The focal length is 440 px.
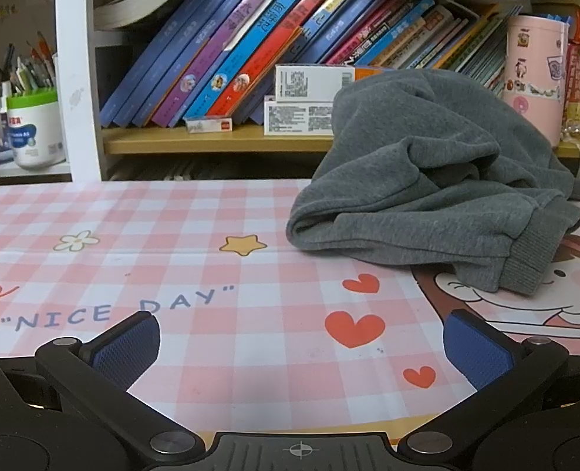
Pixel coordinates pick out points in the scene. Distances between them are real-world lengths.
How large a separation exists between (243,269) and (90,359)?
0.206 meters

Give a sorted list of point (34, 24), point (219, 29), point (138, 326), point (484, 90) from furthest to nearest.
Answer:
point (34, 24) → point (219, 29) → point (484, 90) → point (138, 326)

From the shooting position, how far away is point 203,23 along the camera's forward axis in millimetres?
484

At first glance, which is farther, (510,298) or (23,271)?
(23,271)

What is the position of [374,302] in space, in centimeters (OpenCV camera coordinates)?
(5.1, 4.2, 26.4)

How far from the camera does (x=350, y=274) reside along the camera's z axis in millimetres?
295

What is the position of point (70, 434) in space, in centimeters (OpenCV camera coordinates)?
(-3.5, 3.2, 5.9)

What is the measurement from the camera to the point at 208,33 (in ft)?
1.599

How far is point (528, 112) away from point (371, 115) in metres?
0.239

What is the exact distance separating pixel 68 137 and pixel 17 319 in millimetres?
276

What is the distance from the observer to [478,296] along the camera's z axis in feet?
0.877

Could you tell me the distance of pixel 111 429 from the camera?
2.57 inches

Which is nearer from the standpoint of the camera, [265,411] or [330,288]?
[265,411]

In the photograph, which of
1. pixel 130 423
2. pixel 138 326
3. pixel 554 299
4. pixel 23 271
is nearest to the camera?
pixel 130 423

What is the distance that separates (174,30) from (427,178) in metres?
0.364

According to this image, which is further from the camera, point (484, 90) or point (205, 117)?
point (205, 117)

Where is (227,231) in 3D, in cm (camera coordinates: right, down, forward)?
(-5.1, -0.3, 35.5)

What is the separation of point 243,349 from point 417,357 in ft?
0.299

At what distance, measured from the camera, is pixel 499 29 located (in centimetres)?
49.0

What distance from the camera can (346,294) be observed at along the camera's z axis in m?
0.273

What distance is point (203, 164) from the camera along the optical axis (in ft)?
1.786

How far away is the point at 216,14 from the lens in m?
0.480

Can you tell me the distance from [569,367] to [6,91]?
742mm
